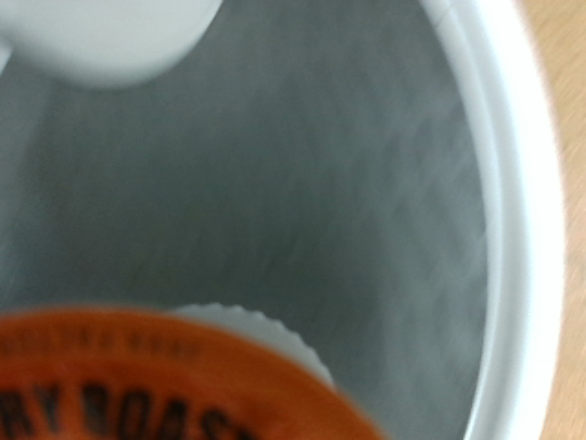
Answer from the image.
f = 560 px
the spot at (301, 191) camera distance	0.157 m.
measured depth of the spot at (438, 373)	0.157 m.
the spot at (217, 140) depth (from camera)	0.156 m.
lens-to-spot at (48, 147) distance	0.153 m.
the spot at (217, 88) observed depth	0.156 m.
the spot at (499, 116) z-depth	0.153 m.
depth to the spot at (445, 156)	0.158 m.
